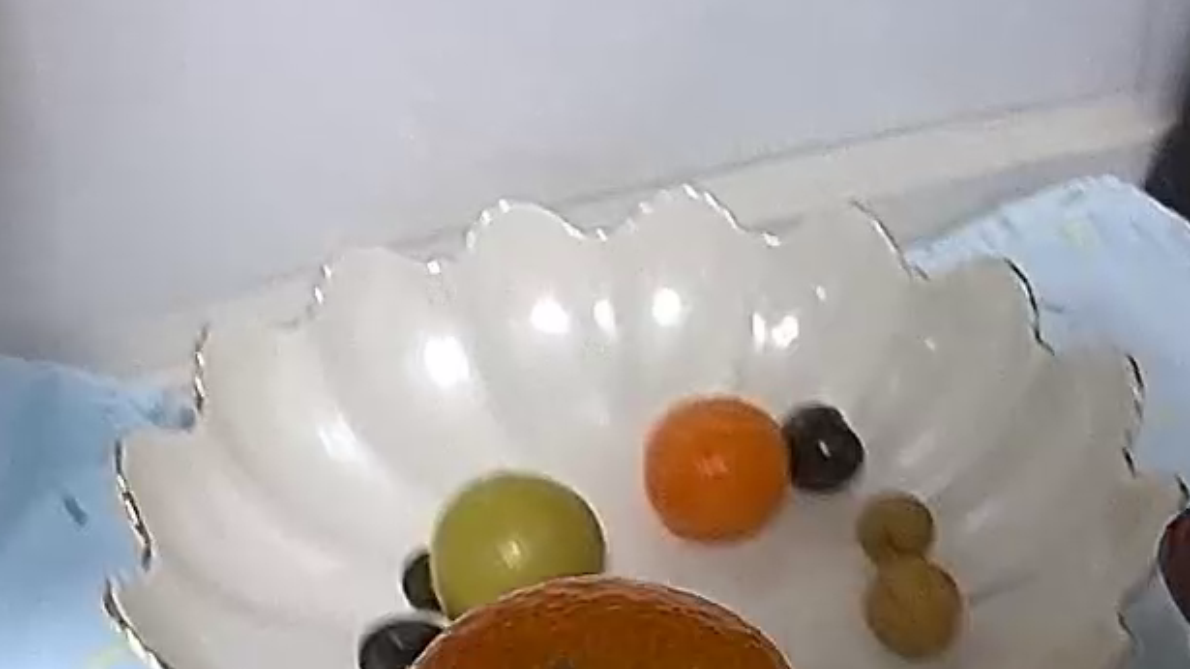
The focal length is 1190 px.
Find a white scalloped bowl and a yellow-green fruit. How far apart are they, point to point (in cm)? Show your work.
White scalloped bowl: pixel (525, 349), depth ≈ 41.7 cm
Yellow-green fruit: pixel (513, 532), depth ≈ 31.0 cm
Difference in the image plane ≈ 5.9 cm
Depth difference = 41.7 − 31.0 = 10.7 cm
Total distance = √(difference in the image plane² + depth difference²) = √(5.9² + 10.7²) = 12.2 cm
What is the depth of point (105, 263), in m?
0.382
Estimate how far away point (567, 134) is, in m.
0.435
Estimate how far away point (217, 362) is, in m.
0.357
